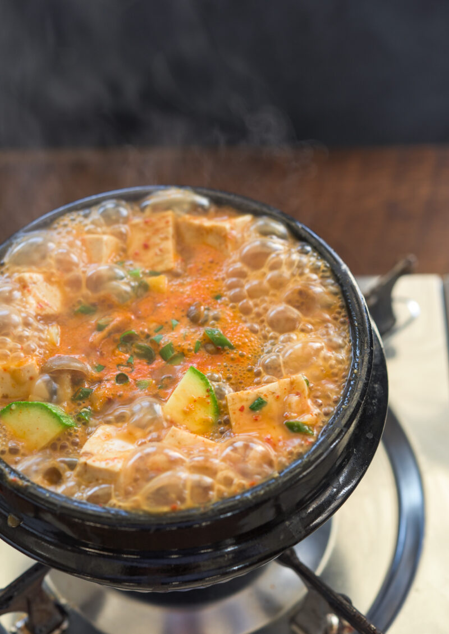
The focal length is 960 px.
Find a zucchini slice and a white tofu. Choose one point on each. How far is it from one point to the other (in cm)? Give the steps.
Zucchini slice: pixel (193, 403), depth ≈ 39.9 cm
White tofu: pixel (274, 409), depth ≈ 39.9 cm
Difference in the image plane ≈ 3.4 cm
Depth difference = 39.9 - 39.9 = 0.0 cm
Straight-line distance = √(difference in the image plane² + depth difference²) = √(3.4² + 0.0²) = 3.4 cm
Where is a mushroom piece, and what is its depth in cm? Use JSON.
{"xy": [64, 364], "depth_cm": 41.3}
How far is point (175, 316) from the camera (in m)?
0.444
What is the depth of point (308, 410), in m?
0.397
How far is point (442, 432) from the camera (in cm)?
52.7
